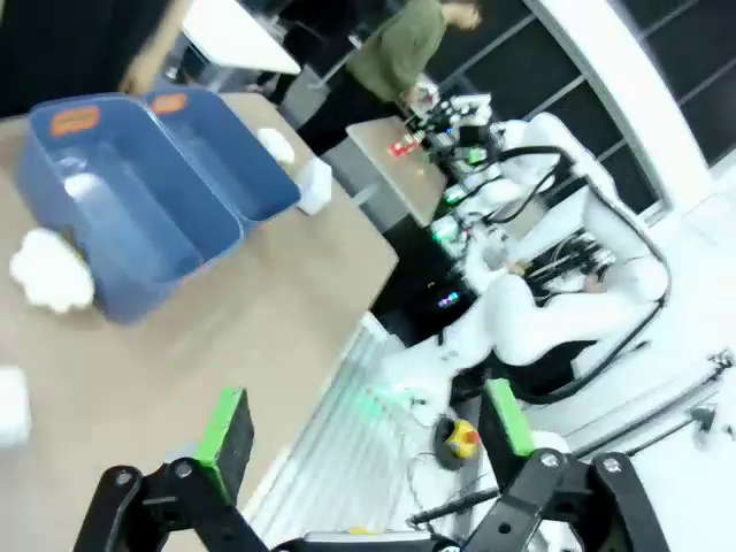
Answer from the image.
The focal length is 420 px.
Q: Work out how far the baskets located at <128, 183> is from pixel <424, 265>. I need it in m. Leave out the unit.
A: 1.685
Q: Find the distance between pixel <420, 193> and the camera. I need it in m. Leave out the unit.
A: 2.133
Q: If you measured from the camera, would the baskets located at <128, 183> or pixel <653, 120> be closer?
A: baskets located at <128, 183>
